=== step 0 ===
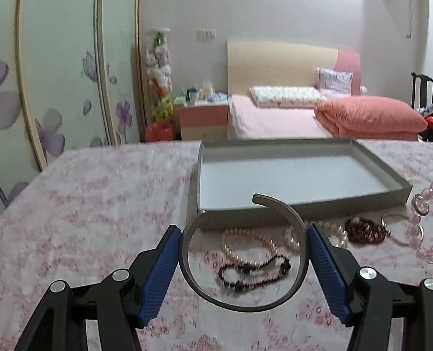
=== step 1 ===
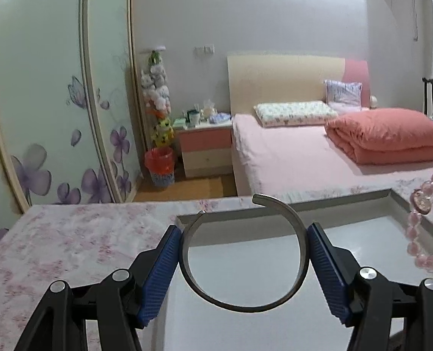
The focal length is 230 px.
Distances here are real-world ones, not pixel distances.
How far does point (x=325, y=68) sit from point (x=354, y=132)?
1.15 meters.
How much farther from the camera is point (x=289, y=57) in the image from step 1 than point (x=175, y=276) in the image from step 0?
1.67 meters.
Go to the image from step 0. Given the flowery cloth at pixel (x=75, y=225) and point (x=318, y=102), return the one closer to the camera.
The flowery cloth at pixel (x=75, y=225).
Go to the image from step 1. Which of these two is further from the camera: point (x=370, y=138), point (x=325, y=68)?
Point (x=325, y=68).
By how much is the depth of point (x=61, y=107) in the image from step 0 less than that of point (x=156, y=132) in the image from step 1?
1.08 meters.
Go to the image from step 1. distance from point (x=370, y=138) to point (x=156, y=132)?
1.71 meters.
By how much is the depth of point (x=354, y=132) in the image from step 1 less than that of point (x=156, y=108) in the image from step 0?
1.02 meters.
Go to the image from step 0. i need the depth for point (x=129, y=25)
1.70 meters.
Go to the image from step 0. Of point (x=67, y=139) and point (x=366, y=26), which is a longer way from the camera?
Point (x=366, y=26).
